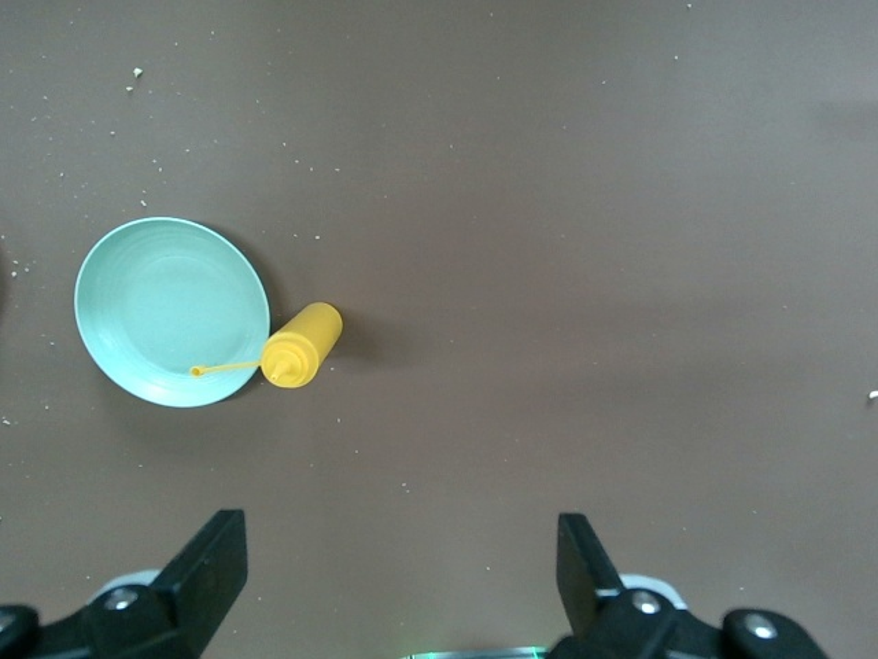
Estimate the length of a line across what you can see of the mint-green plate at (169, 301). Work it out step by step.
Physical span ≈ 19.4 cm
Edges: (139, 396), (202, 227)
Span in the image = √((202 - 139)² + (396 - 227)²) = 180 px
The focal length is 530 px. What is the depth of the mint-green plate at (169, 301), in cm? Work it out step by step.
Distance from the camera = focal length × physical span / span in the image = 530 × 19.4 / 180 = 57.1 cm
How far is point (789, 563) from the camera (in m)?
0.648
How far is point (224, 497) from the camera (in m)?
0.617
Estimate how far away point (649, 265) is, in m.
0.560
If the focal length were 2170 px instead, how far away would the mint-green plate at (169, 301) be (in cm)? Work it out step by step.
Distance from the camera = focal length × physical span / span in the image = 2170 × 19.4 / 180 = 233.9 cm
